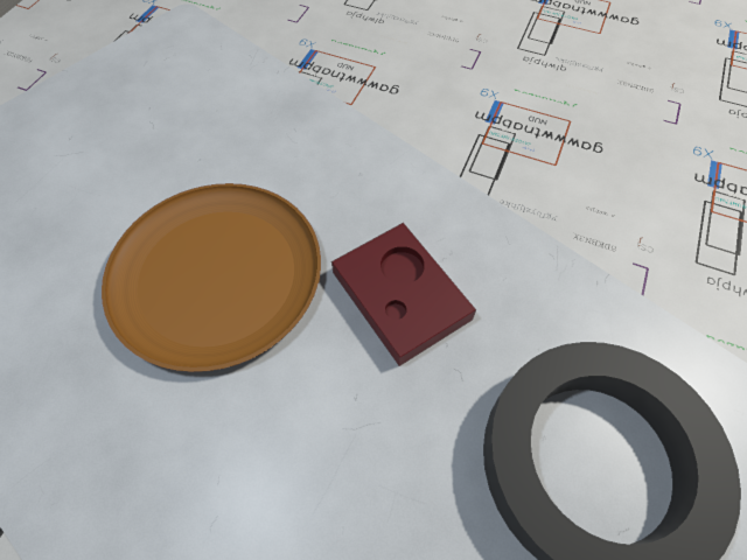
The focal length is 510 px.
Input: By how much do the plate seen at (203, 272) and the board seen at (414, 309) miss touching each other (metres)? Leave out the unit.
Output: 0.006
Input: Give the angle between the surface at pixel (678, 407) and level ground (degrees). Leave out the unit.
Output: 1
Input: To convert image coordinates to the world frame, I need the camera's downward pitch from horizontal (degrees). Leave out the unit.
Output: 61
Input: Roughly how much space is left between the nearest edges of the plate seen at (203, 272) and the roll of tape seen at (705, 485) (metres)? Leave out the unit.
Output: 0.115
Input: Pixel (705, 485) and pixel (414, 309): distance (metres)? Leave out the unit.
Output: 0.159
